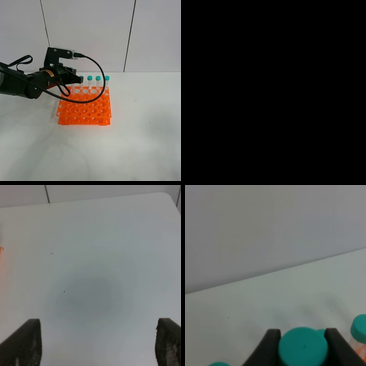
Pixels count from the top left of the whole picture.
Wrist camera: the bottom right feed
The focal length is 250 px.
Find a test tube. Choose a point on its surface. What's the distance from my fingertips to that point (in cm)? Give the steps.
Where the fingertips would meet: at (303, 346), depth ≈ 12.4 cm
Test tube: at (303, 352), depth ≈ 9.8 cm
Ahead = object depth - fingertip depth = 9.8 - 12.4 = -2.6 cm
Right of the fingertips ≈ -0.1 cm
Down from the fingertips ≈ -0.4 cm
Straight-line distance = √(ahead² + right² + down²) = √((-2.6)² + (-0.1)² + (-0.4)²) = 2.6 cm
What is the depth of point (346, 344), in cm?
10.3
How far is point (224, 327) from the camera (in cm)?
33.0
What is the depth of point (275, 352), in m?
0.099
